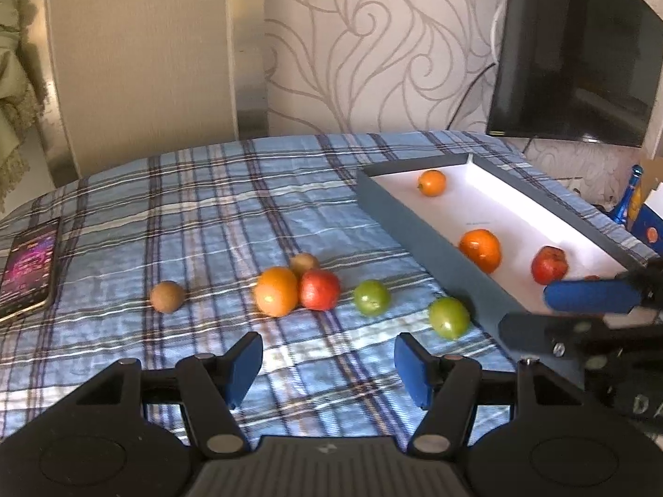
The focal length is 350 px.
<question>What distance is the phone from the camera at, in centimeters? Say it as you would aloud.</question>
<answer>twenty-seven centimetres</answer>
<question>camera to the red apple at (549, 265) distance pls
(Unit: centimeters) Say it as you would aloud.</question>
<answer>twenty-five centimetres</answer>
<question>Could you tell me the width of the orange at (277, 291), in centimeters? Say it as you would aloud.</question>
<answer>three centimetres</answer>
<question>What's the as-the-crow-flies distance from the red apple at (549, 265) to the lime at (448, 314), in centimeters? Say it as you would aloud.</question>
<answer>eleven centimetres</answer>
